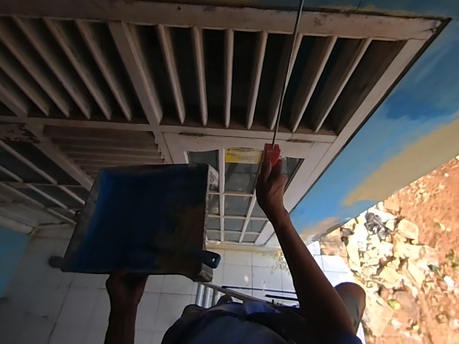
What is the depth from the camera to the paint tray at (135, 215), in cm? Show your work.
Edge pixels: (49, 258), (220, 258)
Real size across the line of sight ≈ 46.7 cm
Size in pixels = 220 - 49 = 171 px
Focal length ≈ 210 px
Distance = focal length × real size / size in pixels = 210 × 46.7 / 171 = 57.4 cm
